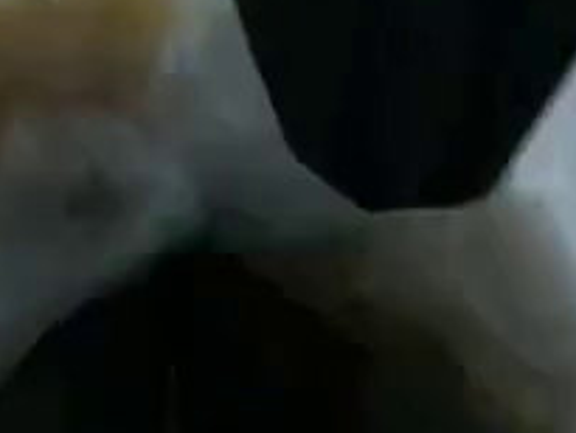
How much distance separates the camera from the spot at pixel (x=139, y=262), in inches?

3.8 inches

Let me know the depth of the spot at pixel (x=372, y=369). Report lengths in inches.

3.0 inches

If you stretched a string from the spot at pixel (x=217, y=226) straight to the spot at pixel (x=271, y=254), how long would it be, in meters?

0.007 meters

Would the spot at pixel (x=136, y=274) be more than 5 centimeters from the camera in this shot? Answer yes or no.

yes

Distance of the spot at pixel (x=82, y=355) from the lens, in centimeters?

7.3 centimeters

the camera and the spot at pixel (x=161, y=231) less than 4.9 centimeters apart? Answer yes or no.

no

